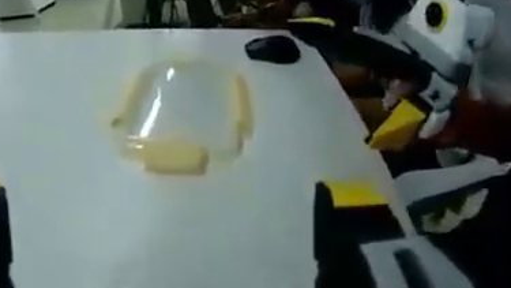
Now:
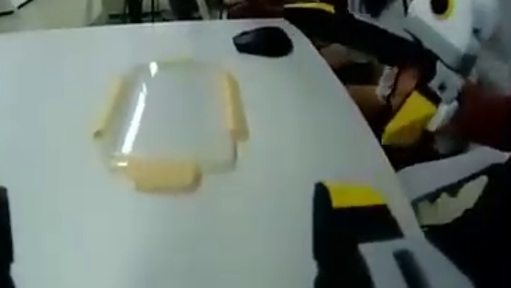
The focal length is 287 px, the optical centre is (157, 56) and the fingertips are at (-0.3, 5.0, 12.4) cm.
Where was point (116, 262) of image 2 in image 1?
[123, 230]
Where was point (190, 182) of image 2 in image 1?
[197, 167]
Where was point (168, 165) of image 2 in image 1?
[179, 149]
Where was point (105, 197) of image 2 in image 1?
[117, 177]
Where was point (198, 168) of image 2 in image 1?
[205, 155]
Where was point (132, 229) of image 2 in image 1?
[141, 203]
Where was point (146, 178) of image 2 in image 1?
[156, 161]
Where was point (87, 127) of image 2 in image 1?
[105, 115]
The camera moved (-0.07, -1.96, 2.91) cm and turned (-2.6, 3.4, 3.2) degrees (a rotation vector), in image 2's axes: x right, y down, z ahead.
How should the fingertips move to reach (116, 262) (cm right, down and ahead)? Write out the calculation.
Match in image 1: (123, 230)
Lens distortion: too large to triangulate
Depth ≈ 17.5 cm
Right of the camera ≈ -3.1 cm
Down from the camera ≈ 15.7 cm
Offset = (right, down, depth) - fingertips = (-3.1, 15.7, 17.5) - (-0.3, 5.0, 12.4) = (-2.8, 10.7, 5.1) cm
Is that point where the fingertips would close? no
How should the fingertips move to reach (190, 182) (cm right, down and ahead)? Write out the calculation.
Match in image 1: (197, 167)
Lens distortion: too large to triangulate
Depth ≈ 23.3 cm
Right of the camera ≈ 2.9 cm
Down from the camera ≈ 11.0 cm
Offset = (right, down, depth) - fingertips = (2.9, 11.0, 23.3) - (-0.3, 5.0, 12.4) = (3.2, 6.0, 10.9) cm
Is that point where the fingertips would close? no
